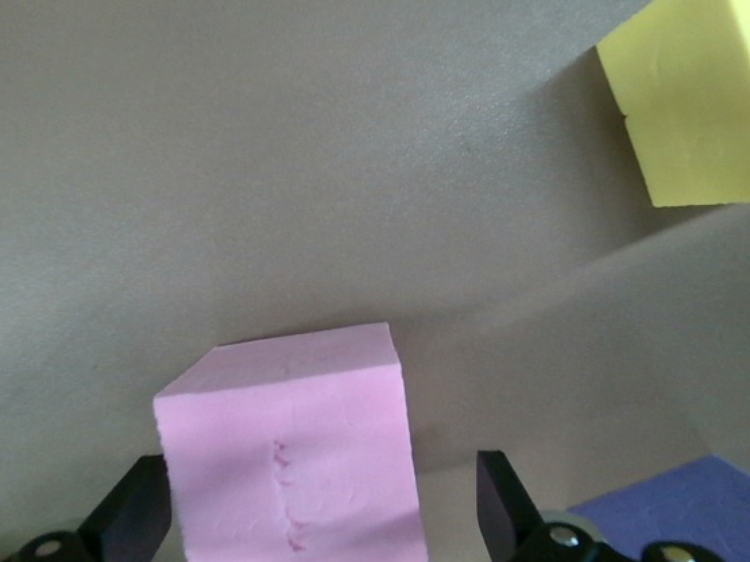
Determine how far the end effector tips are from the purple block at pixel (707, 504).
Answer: 5.1 inches
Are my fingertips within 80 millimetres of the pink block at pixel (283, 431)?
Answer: yes
